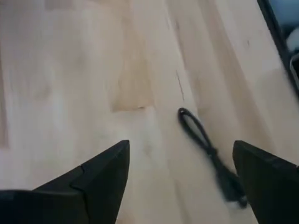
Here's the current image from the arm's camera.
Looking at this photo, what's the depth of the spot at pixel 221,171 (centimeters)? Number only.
19.7
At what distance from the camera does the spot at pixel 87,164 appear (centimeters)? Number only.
7.6
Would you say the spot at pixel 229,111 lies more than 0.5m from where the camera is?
nope
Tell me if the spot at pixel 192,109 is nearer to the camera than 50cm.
yep
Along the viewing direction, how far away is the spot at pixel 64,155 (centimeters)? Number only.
18.3
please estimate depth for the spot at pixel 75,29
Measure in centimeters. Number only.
21.8
